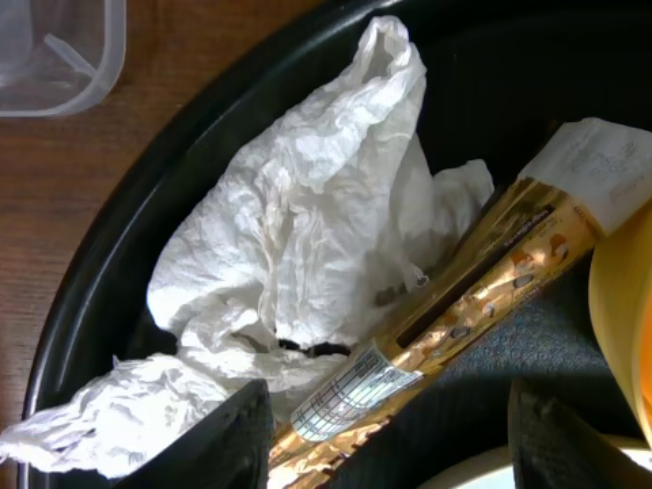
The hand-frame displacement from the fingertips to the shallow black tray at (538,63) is 4.3cm right, 6.4cm up and 6.8cm forward.
